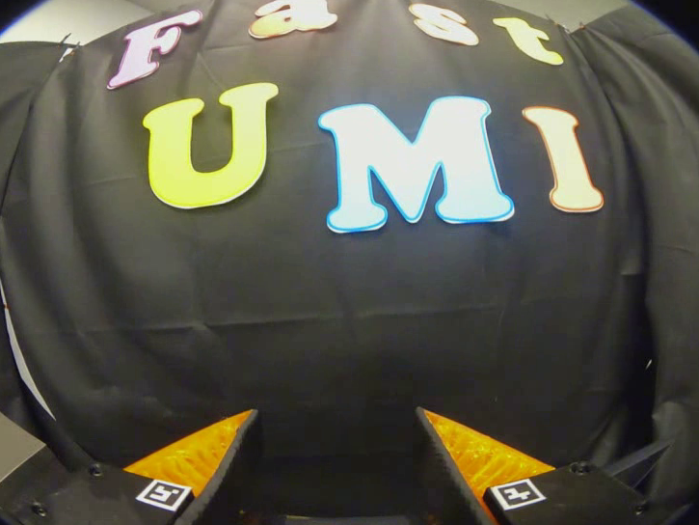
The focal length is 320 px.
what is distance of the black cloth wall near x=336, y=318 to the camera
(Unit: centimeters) roughly 58.4 centimeters
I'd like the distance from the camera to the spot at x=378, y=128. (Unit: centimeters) roughly 55.6 centimeters
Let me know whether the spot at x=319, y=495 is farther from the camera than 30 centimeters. yes
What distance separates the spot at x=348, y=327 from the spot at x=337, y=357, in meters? roughly 0.074 meters
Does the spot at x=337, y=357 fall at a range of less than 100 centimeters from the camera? yes
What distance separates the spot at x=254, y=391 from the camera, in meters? roughly 0.599 meters
